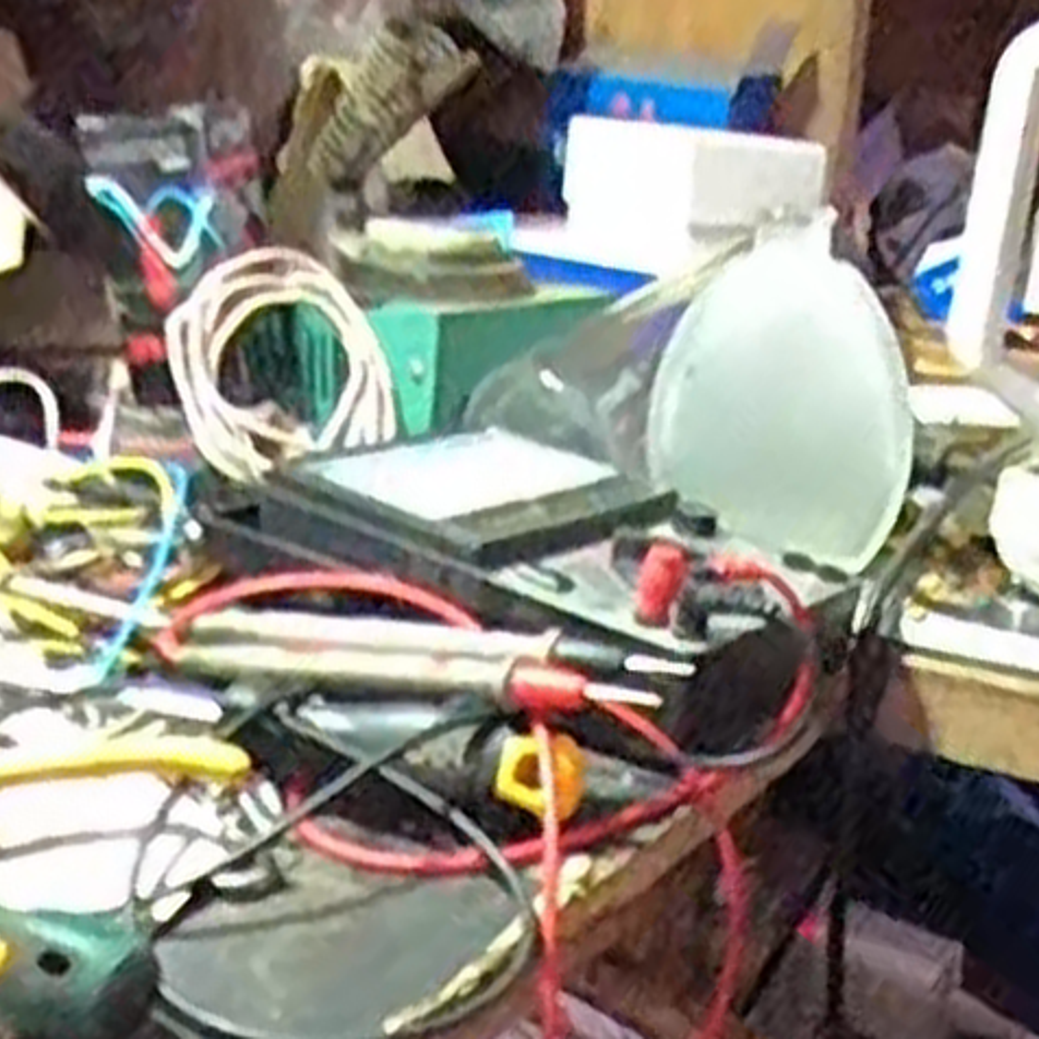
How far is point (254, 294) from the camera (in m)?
0.640
